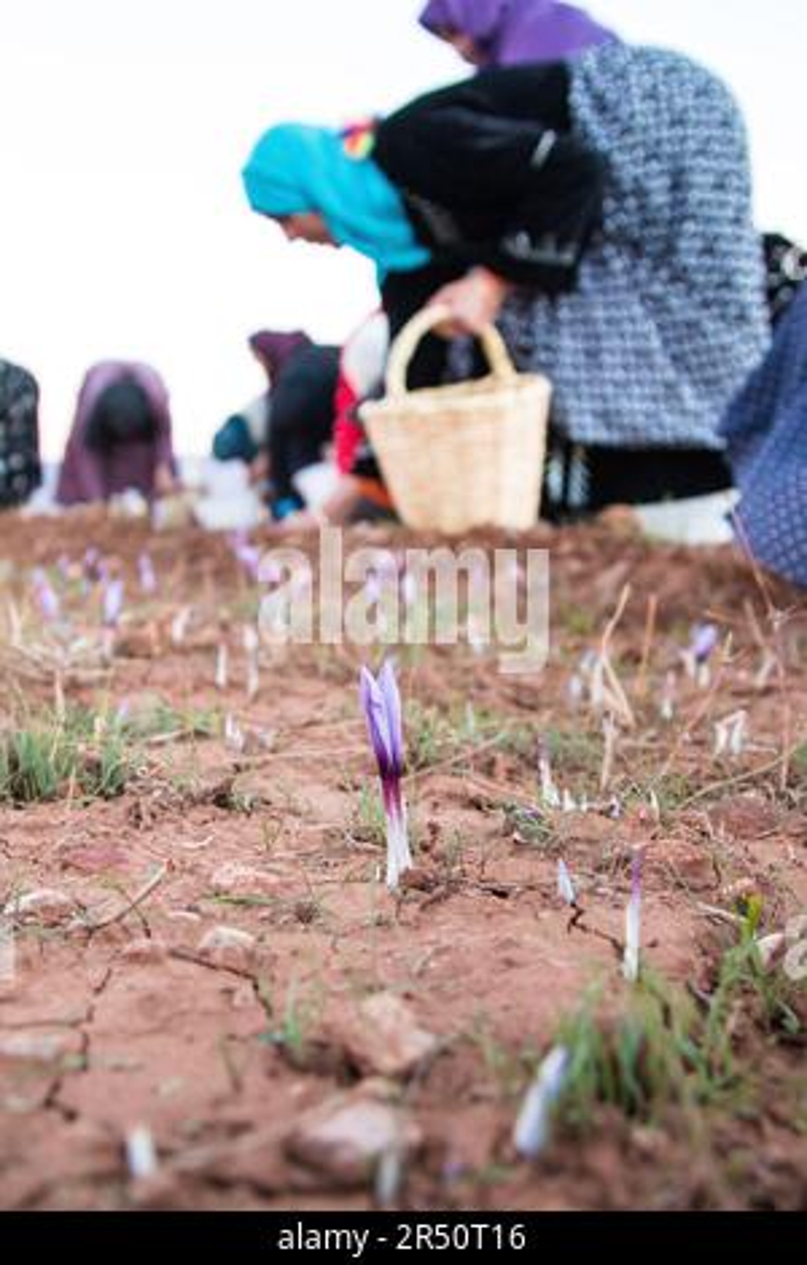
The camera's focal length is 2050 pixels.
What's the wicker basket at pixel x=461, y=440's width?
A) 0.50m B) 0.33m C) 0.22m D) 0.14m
B
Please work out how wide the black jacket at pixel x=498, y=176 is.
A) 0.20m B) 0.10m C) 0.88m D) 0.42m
D
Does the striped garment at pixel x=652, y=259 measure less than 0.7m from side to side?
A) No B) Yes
B
